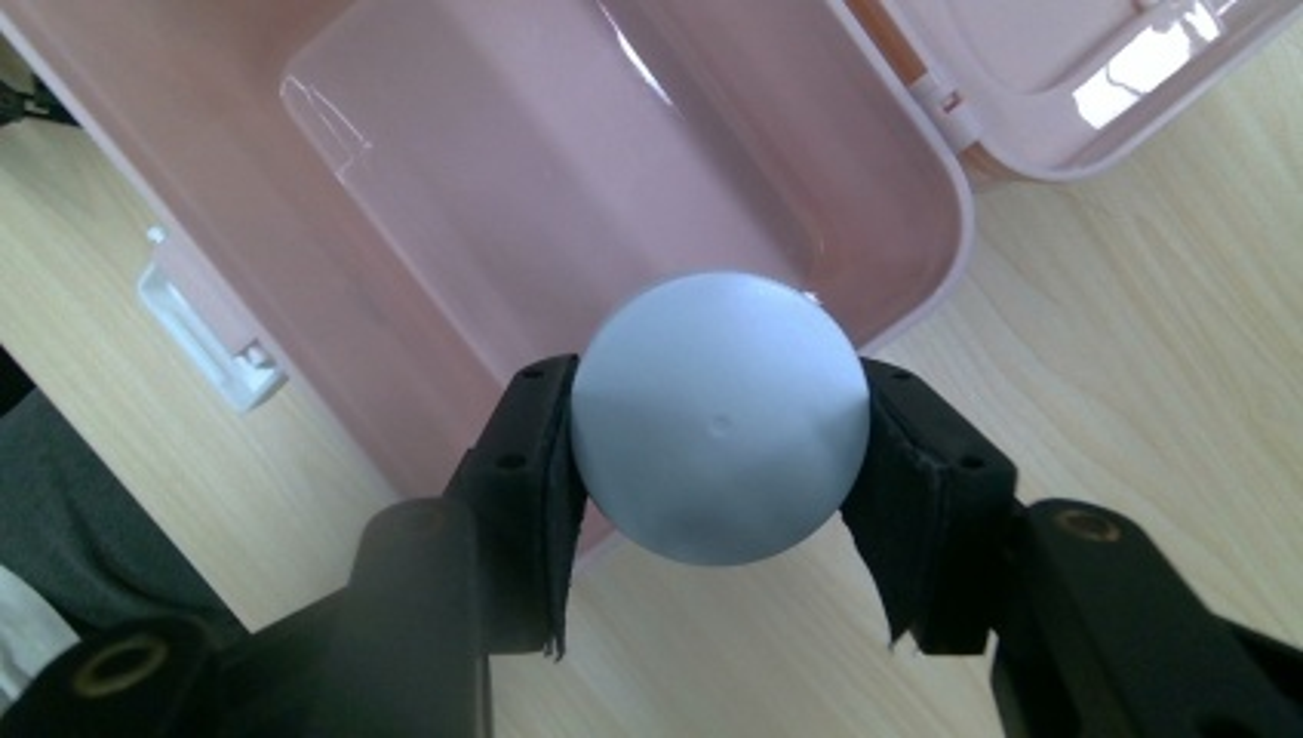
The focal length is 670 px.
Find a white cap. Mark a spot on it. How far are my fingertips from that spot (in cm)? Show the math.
Where the fingertips would meet: pixel (703, 407), depth ≈ 11.2 cm
White cap: pixel (720, 385), depth ≈ 8.2 cm
Ahead = object depth - fingertip depth = 8.2 - 11.2 = -3.0 cm
Right of the fingertips ≈ 0.0 cm
Down from the fingertips ≈ -0.4 cm
Distance = √(ahead² + right² + down²) = √((-3.0)² + 0.0² + (-0.4)²) = 3.0 cm
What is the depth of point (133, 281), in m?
0.29
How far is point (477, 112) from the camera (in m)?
0.28
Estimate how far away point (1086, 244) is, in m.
0.28
